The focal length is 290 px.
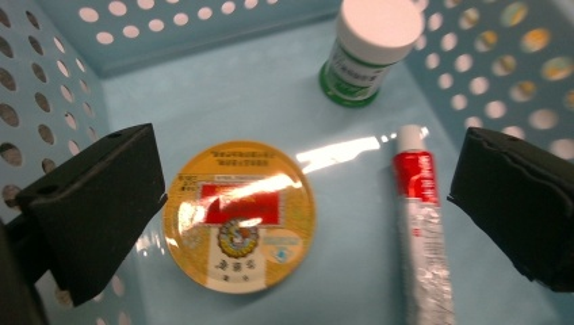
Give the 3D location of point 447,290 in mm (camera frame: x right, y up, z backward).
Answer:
(71, -57, -128)

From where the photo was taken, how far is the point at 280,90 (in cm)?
18.4

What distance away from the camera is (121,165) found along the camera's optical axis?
67 millimetres

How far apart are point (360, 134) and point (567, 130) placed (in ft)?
0.298

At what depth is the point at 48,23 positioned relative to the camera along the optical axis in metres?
0.144

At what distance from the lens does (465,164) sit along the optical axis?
73mm

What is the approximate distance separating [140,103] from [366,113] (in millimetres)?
137

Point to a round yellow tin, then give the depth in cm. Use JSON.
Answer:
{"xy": [240, 215], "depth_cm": 13.1}

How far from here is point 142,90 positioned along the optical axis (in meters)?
0.177

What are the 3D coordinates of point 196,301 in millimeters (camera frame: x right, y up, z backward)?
(-42, -66, -137)

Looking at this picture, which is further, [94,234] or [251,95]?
[251,95]

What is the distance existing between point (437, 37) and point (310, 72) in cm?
7.6

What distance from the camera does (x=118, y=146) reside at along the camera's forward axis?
0.067 m

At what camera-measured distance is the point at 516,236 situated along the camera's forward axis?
60 mm

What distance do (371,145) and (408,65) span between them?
64 millimetres

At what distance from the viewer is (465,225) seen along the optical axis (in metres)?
0.161

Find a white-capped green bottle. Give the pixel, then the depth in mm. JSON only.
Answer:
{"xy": [368, 52], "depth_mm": 136}

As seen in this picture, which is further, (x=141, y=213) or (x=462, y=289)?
(x=462, y=289)

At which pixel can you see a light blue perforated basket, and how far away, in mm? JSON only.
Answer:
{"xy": [203, 34], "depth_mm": 188}

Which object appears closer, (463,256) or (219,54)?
(463,256)
